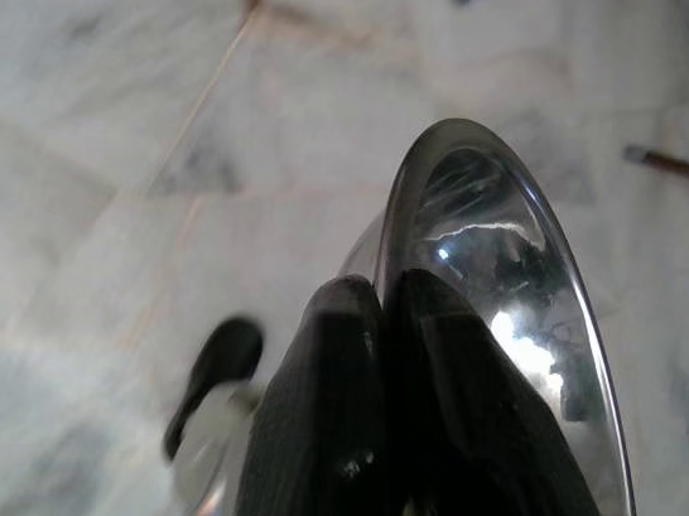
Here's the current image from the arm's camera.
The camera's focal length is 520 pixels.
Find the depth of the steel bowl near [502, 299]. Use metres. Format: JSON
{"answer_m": 0.203}
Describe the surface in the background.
Pale, marble-like stone floor
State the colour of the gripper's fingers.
Black
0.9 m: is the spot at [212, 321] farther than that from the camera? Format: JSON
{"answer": false}
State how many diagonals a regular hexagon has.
A regular hexagon has nine diagonals.
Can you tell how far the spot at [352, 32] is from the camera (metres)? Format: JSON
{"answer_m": 0.730}
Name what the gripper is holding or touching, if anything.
The rim of a shiny metal bowl
